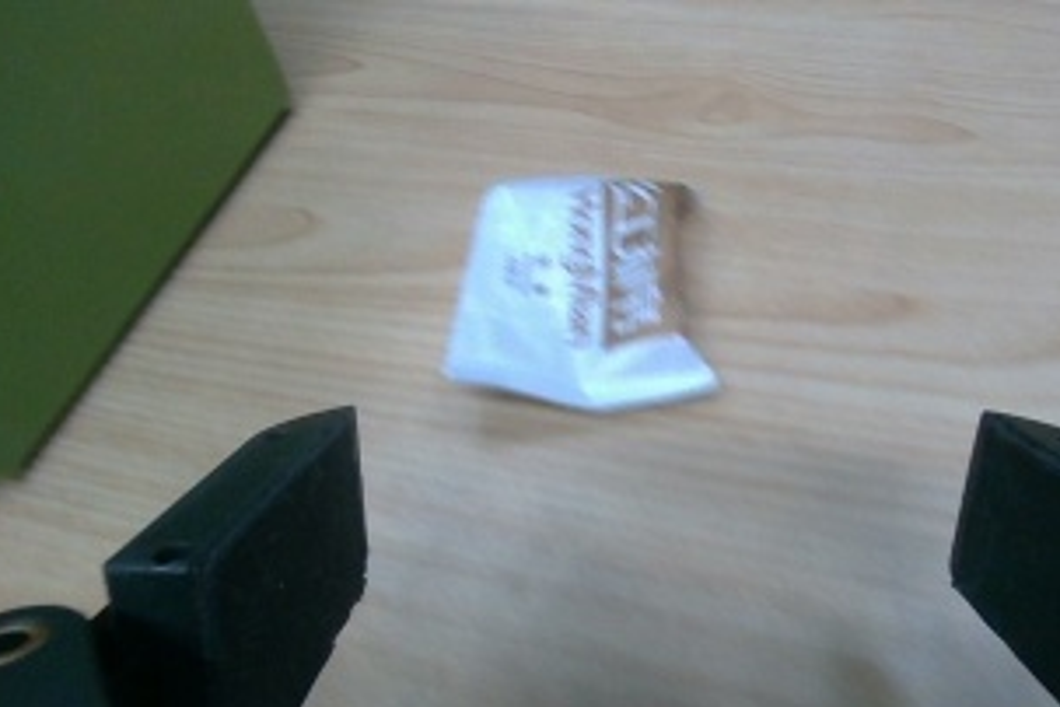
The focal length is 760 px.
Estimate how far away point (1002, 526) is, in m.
0.086
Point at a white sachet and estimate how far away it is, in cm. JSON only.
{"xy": [564, 337], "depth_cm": 14.6}
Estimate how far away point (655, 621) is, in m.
0.121
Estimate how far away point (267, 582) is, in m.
0.071
